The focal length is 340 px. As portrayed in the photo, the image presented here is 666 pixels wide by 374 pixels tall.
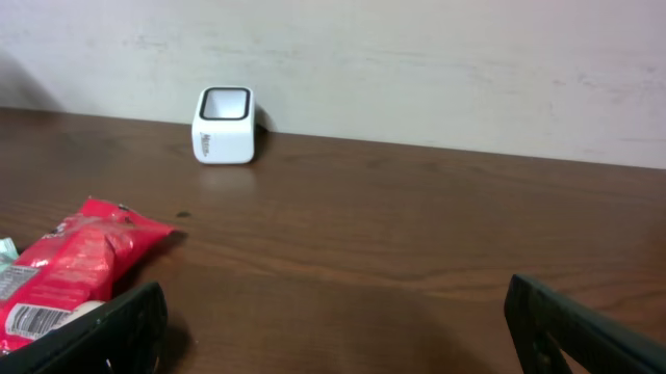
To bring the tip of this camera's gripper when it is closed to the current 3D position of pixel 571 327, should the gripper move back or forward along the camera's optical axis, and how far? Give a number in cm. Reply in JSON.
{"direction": "back", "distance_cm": 2.4}

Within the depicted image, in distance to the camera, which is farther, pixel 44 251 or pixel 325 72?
pixel 325 72

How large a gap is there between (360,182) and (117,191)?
319mm

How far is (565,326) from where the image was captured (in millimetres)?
73

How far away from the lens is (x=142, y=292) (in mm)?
84

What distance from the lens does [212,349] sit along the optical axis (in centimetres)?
25.5

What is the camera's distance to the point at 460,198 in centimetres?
45.0

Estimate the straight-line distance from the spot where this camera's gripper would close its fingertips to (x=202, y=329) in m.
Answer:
0.22

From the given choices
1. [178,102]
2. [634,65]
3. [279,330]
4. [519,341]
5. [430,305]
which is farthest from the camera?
[178,102]

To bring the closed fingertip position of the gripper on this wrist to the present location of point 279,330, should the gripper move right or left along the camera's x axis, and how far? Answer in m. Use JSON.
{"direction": "left", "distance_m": 0.040}

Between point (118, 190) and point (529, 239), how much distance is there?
0.51 metres

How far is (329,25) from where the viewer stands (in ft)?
1.67

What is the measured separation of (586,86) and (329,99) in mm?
394

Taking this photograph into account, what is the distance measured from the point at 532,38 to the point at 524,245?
0.31 metres

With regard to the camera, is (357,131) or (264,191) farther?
(357,131)

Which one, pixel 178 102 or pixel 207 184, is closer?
pixel 207 184

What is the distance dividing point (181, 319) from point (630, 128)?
0.68 meters

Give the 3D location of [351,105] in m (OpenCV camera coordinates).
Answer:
(0.036, -0.135, 0.568)

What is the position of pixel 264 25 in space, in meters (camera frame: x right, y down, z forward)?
(-0.101, -0.249, 0.521)

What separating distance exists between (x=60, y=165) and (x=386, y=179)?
1.532 feet

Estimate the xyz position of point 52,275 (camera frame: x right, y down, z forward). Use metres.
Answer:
(-0.217, 0.071, 0.261)

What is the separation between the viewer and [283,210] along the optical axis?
41.2 cm

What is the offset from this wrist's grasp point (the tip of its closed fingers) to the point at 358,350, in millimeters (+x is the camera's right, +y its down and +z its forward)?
(22, 92, 164)

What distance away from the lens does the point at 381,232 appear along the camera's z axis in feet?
1.26

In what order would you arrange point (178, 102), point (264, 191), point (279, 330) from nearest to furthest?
point (279, 330) < point (264, 191) < point (178, 102)

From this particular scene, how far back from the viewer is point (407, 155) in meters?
0.56

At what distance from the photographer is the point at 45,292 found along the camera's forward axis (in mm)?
248
